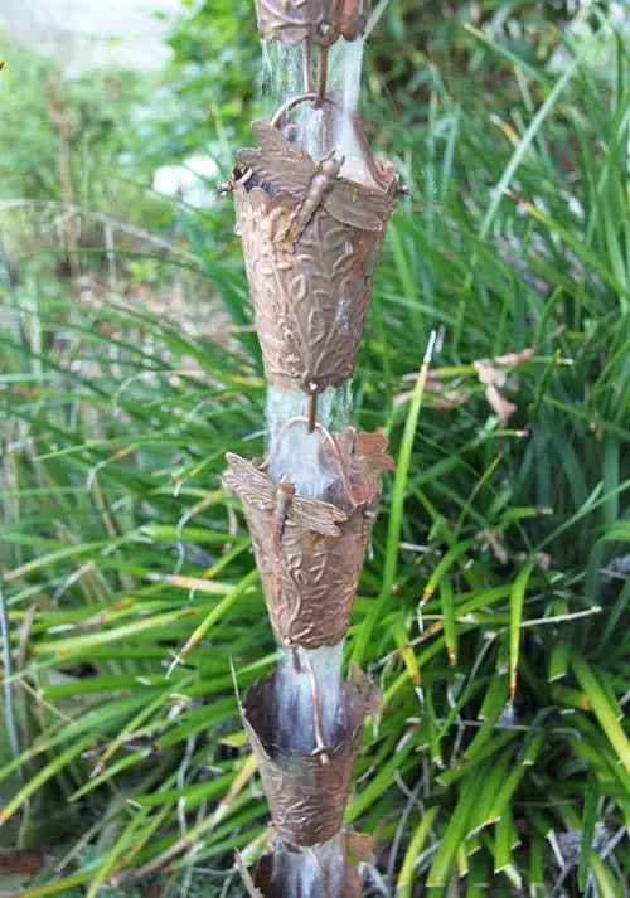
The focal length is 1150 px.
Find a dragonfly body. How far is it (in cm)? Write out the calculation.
Pixel: (314, 197)
Opposite edges: (287, 241), (335, 159)
Span in the image = sqrt((335 - 287)**2 + (241 - 159)**2) = 95 px
Actual span ~ 5.1 cm
Distance from the camera = focal length * actual span / span in the image = 1150 * 5.1 / 95 = 61.7 cm
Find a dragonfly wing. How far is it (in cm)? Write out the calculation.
Pixel: (277, 160)
Opposite edges: (252, 129), (308, 185)
Span in the image = sqrt((308 - 252)**2 + (185 - 129)**2) = 79 px
Actual span ~ 4.2 cm
Distance from the camera = focal length * actual span / span in the image = 1150 * 4.2 / 79 = 61.1 cm
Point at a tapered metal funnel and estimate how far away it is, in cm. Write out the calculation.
Pixel: (310, 253)
Opposite edges: (305, 95), (315, 392)
Span in the image = sqrt((315 - 305)**2 + (392 - 95)**2) = 297 px
Actual span ~ 16.6 cm
Distance from the camera = focal length * actual span / span in the image = 1150 * 16.6 / 297 = 64.3 cm
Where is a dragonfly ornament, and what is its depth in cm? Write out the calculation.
Pixel: (313, 185)
Opposite edges: (240, 150), (384, 226)
Span in the image = sqrt((384 - 240)**2 + (226 - 150)**2) = 163 px
Actual span ~ 8.7 cm
Distance from the camera = focal length * actual span / span in the image = 1150 * 8.7 / 163 = 61.4 cm
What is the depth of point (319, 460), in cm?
70.8
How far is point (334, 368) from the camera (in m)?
0.667
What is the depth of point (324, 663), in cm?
78.6
